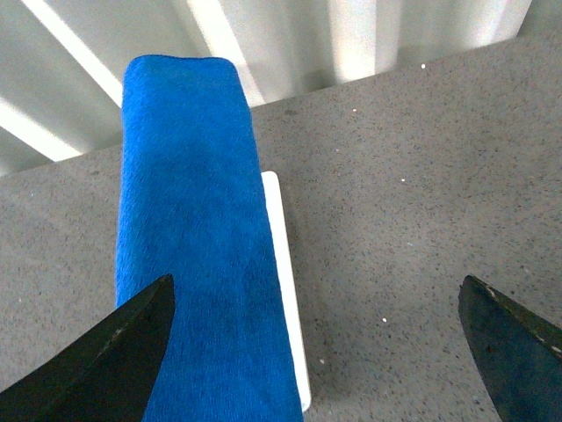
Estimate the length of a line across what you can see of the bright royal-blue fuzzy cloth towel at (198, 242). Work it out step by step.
True size ~ 10.3 cm
Endpoints: (116, 256), (269, 230)
Size in the image = sqrt((269 - 116)**2 + (256 - 230)**2) = 155 px
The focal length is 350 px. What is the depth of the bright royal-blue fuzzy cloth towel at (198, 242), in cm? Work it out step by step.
Distance from the camera = focal length * true size / size in the image = 350 * 10.3 / 155 = 23.3 cm
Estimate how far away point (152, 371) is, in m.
0.088
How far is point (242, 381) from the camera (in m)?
0.196
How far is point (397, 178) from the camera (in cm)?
37.6
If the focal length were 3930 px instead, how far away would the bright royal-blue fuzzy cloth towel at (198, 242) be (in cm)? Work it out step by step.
Distance from the camera = focal length * true size / size in the image = 3930 * 10.3 / 155 = 261.2 cm
